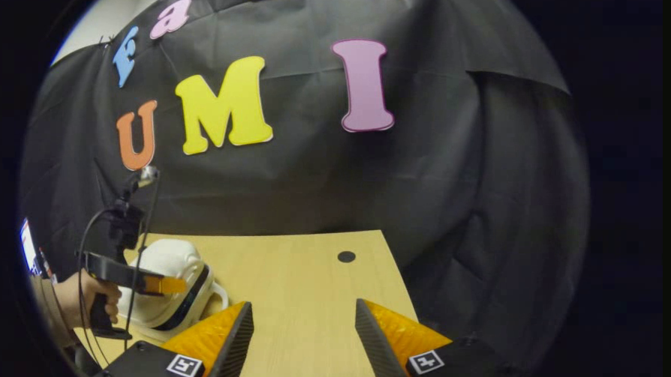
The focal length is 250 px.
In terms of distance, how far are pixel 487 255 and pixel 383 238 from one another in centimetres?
43.9

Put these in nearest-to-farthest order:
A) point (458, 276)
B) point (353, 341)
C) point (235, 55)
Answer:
1. point (353, 341)
2. point (235, 55)
3. point (458, 276)

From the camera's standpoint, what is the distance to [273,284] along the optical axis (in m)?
0.60

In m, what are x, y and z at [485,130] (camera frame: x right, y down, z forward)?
(0.542, -0.255, 0.747)

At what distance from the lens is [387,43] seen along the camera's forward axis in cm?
64.0

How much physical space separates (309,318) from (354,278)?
19.0 cm

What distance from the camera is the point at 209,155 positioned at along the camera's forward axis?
2.434 feet

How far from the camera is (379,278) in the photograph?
628 millimetres

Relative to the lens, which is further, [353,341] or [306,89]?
[306,89]

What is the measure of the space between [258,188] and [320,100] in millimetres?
370

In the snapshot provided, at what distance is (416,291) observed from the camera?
985 millimetres

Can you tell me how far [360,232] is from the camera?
33.93 inches

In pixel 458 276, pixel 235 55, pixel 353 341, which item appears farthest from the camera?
pixel 458 276

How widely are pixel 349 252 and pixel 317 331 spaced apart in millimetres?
335

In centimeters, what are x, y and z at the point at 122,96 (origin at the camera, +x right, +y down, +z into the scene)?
(-80.5, -47.3, 64.2)

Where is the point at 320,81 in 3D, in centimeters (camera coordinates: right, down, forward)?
(-3.0, -36.0, 66.6)

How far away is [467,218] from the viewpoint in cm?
86.5

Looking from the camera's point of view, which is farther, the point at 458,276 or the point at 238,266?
the point at 458,276

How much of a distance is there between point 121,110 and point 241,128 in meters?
0.57

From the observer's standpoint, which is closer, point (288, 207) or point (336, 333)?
point (336, 333)

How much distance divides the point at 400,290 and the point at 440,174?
0.45 m

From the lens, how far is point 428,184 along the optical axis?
0.80 metres

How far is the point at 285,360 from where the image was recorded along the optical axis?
0.37 metres
